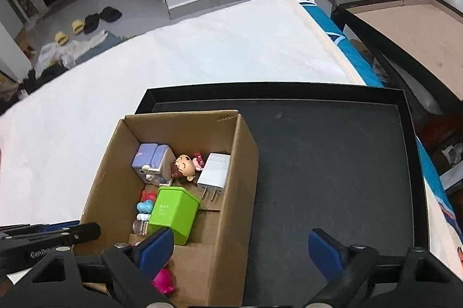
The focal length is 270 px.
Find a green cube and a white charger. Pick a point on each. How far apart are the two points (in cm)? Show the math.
Green cube: at (175, 209), depth: about 28.5 cm
White charger: at (215, 170), depth: about 33.5 cm
Gap in the image plane: about 5.8 cm
Depth gap = 33.5 - 28.5 = 5.0 cm
Total distance = sqrt(gap in the image plane^2 + depth gap^2) = sqrt(5.8^2 + 5.0^2) = 7.7 cm
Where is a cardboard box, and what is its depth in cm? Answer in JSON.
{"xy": [215, 273], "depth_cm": 21.1}
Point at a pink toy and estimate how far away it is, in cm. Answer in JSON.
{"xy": [163, 282], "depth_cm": 27.0}
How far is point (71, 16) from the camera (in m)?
1.831
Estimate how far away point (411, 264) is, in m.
0.072
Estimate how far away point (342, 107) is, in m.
0.387
